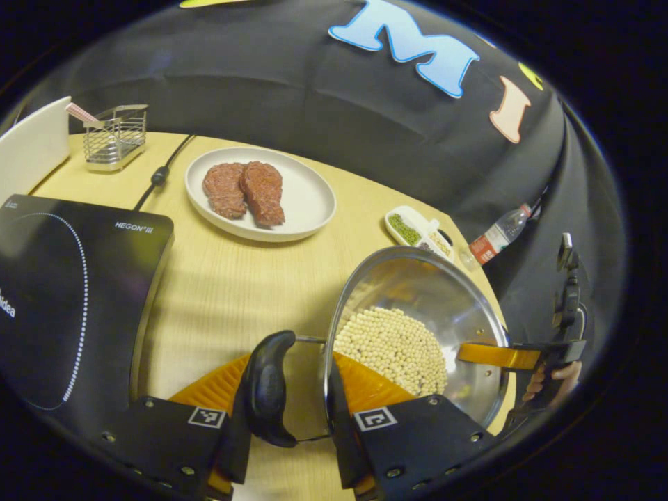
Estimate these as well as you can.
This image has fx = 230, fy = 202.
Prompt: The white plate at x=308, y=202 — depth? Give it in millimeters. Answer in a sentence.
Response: From where the picture was taken, the white plate at x=308, y=202 is about 340 millimeters away.

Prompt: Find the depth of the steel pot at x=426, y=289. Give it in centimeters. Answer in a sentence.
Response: The steel pot at x=426, y=289 lies at roughly 27.8 centimeters from the camera.

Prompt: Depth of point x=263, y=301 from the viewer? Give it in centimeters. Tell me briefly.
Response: The camera sees point x=263, y=301 at a depth of 20.8 centimeters.

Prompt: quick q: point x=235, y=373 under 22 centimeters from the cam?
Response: Yes

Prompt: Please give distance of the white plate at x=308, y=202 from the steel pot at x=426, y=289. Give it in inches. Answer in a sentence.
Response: The 3D distance between the white plate at x=308, y=202 and the steel pot at x=426, y=289 comes to 8.9 inches.

